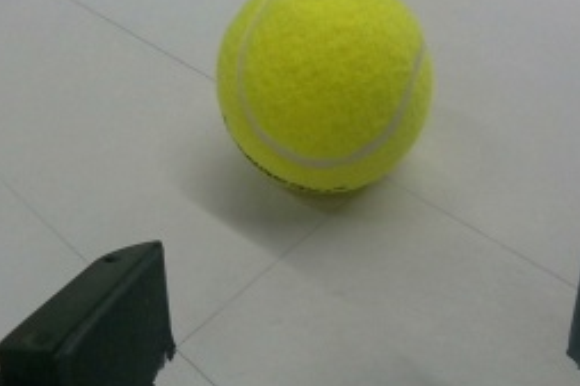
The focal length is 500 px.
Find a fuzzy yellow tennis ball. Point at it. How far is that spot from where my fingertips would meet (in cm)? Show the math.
Where the fingertips would meet: at (362, 273), depth ≈ 11.2 cm
Fuzzy yellow tennis ball: at (323, 65), depth ≈ 13.1 cm
Ahead = object depth - fingertip depth = 13.1 - 11.2 = 1.9 cm
Right of the fingertips ≈ -0.9 cm
Down from the fingertips ≈ -5.4 cm
Distance = √(ahead² + right² + down²) = √(1.9² + (-0.9)² + (-5.4)²) = 5.8 cm
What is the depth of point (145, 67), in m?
0.224
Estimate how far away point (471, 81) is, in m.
0.218
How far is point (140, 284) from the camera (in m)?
0.084
